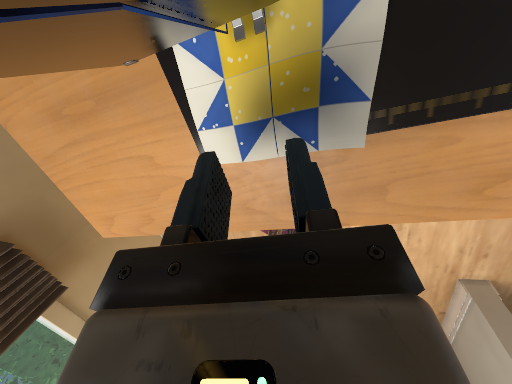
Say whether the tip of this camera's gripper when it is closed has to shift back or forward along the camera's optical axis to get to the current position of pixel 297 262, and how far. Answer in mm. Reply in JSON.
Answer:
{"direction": "back", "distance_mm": 70}

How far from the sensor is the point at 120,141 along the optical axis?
11.61 inches

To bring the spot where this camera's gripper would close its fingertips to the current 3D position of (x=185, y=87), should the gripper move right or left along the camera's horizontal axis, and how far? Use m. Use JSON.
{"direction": "left", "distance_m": 0.053}

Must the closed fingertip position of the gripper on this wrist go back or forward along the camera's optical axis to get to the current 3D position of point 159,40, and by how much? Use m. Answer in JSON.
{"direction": "back", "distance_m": 0.072}

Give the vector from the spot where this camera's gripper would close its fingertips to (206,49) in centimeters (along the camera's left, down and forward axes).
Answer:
(3.3, -8.1, 0.9)

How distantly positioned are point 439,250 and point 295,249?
1570 millimetres

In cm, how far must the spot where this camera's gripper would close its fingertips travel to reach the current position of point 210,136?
6.7

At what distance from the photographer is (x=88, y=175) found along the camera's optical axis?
1.149ft

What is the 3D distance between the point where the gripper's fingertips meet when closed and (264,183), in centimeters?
15.2

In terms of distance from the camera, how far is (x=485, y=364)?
3.727 feet

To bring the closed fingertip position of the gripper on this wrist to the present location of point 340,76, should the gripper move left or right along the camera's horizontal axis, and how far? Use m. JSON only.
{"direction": "right", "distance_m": 0.054}

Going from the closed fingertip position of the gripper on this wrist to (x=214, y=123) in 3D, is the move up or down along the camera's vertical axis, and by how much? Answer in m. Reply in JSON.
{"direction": "up", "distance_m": 0.041}

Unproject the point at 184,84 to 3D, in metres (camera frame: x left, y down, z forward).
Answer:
(0.053, -0.080, 0.155)

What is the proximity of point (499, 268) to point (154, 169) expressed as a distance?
1.815 meters

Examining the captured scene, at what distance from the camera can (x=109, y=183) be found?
0.350 m

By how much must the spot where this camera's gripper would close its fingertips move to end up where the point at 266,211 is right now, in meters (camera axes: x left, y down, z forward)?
(-0.016, 0.043, 0.178)

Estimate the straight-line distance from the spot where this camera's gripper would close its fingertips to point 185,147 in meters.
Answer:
0.179

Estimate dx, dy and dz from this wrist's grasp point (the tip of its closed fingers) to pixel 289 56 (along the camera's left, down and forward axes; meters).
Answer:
(-0.022, -0.072, 0.001)

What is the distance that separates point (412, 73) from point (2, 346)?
1263mm

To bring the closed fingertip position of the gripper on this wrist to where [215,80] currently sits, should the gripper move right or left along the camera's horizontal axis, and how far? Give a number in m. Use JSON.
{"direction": "left", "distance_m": 0.029}
